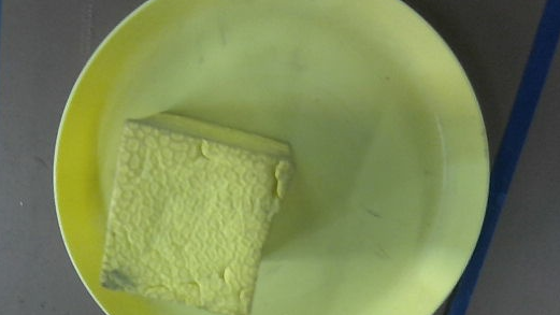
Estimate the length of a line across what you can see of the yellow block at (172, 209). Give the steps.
Real size ≈ 5.5 cm
Edge pixels: (111, 195), (268, 232)
Size in the image = √((268 − 111)² + (232 − 195)²) = 161 px
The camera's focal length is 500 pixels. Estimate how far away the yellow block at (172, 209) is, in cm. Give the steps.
Distance from the camera = focal length × real size ÷ size in the image = 500 × 5.5 ÷ 161 = 17.1 cm
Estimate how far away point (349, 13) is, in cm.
20.0
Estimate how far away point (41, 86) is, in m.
0.22
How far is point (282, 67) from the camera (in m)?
0.21
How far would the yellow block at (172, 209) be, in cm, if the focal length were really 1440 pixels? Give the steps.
Distance from the camera = focal length × real size ÷ size in the image = 1440 × 5.5 ÷ 161 = 49.2 cm
